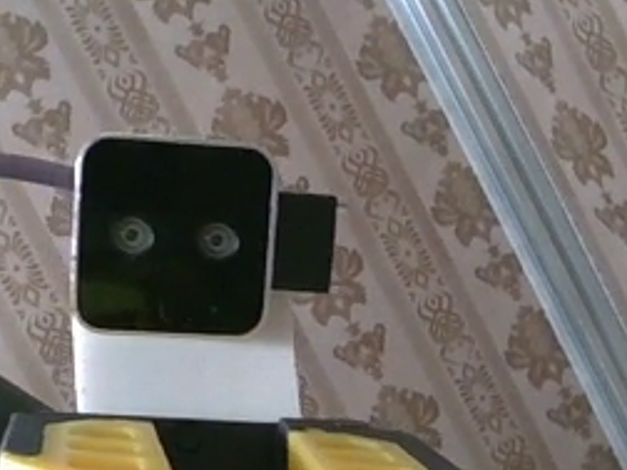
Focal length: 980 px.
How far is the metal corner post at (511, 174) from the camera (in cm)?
79.0
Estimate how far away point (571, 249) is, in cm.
80.2
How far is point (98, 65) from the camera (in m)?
0.76
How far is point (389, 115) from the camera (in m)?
0.81
